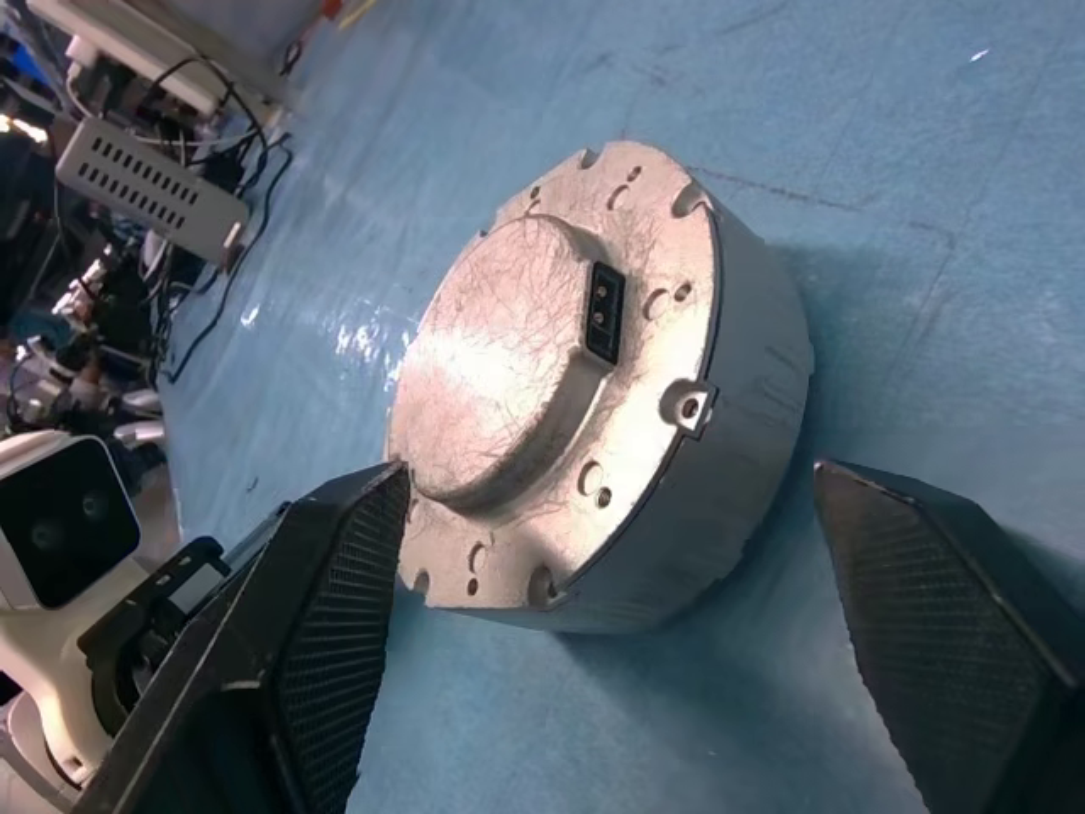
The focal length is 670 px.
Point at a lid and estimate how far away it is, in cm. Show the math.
Pixel: (524, 356)
Endpoints: (551, 628), (651, 149)
Span in the image = √((651 − 551)² + (628 − 149)²) = 489 px
Actual span ≈ 8.5 cm
Distance = focal length × actual span ÷ span in the image = 670 × 8.5 ÷ 489 = 11.6 cm
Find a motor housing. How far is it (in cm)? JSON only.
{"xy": [712, 492], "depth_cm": 10.3}
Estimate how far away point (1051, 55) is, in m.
0.115
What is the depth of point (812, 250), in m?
0.137
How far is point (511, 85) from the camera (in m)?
0.301
